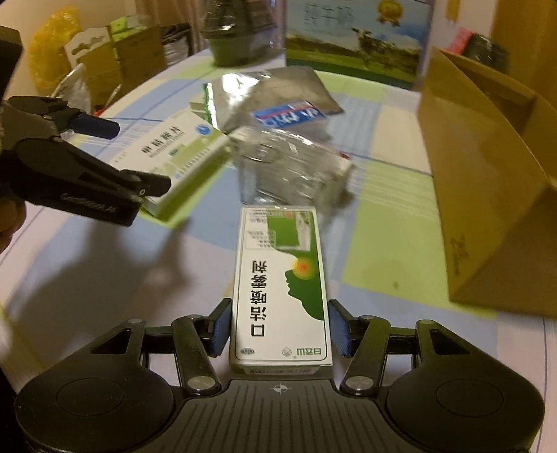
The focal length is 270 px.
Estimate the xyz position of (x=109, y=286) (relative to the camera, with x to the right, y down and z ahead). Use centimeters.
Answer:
(-14.1, 4.8, 19.0)

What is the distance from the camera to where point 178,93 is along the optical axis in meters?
0.436

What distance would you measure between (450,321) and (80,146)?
53.8 centimetres

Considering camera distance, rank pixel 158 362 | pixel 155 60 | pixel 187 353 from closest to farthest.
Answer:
pixel 187 353 < pixel 158 362 < pixel 155 60

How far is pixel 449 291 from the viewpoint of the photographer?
184 millimetres

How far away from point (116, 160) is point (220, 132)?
0.120m

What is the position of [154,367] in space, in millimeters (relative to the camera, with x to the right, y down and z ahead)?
(-81, 91, 145)

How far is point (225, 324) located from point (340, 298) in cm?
10.0

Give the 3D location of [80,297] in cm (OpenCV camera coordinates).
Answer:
(-17.2, 5.9, 18.2)

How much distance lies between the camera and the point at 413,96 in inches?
17.30

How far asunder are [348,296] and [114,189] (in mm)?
172

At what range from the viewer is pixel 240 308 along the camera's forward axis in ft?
0.411

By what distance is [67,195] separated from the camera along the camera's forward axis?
11.1 cm

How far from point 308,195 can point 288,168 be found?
27 mm

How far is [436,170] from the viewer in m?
0.267

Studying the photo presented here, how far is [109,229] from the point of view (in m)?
0.229

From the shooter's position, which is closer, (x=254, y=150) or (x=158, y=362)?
(x=158, y=362)

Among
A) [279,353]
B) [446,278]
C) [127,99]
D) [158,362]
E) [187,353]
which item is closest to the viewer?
[187,353]

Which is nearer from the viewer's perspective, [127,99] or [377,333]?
[377,333]

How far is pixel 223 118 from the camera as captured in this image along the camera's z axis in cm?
31.8

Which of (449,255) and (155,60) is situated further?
(155,60)

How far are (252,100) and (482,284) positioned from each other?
31.8 centimetres

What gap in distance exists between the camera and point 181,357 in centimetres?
6.7
